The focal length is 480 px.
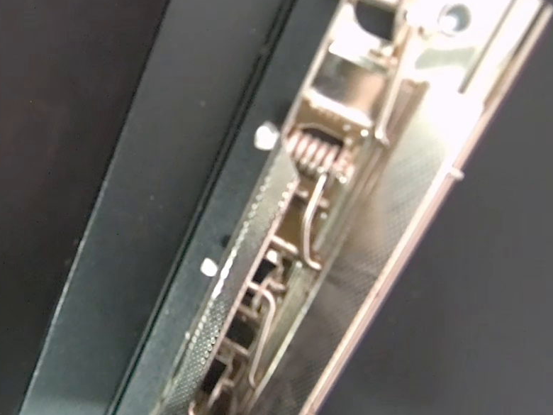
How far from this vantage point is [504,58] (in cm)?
7.9

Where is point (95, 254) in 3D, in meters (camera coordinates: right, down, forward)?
(-0.035, 0.008, 0.086)

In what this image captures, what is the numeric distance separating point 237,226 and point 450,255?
0.04 metres

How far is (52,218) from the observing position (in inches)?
3.32

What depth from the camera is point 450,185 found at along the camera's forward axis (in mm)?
84

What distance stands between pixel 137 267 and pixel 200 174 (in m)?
0.02

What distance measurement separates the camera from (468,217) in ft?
0.28

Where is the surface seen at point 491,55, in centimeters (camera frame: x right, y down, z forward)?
(3.1, -2.2, 7.8)

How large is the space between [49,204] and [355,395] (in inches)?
2.60

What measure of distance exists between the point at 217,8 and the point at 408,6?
0.03 m

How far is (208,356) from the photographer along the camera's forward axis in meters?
0.09

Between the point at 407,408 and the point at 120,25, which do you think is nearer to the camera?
the point at 120,25

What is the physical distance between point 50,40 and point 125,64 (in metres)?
0.01

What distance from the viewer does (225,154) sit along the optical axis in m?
0.08

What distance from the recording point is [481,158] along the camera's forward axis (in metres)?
0.08

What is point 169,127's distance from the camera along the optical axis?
0.08 metres

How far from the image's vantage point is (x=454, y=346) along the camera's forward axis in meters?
0.09

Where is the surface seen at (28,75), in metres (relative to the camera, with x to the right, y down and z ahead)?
(-0.045, -0.022, 0.078)
